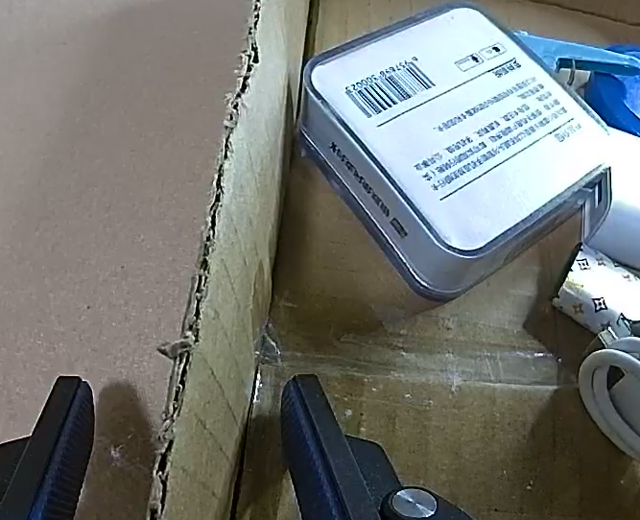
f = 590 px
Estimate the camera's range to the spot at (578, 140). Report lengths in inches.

about 5.8 in

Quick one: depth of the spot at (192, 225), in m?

about 0.159 m

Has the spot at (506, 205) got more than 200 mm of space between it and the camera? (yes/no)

no

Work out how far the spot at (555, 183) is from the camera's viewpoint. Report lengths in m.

about 0.140 m

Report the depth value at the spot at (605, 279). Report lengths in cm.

about 14.4 cm

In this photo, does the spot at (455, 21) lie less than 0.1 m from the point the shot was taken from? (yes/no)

no

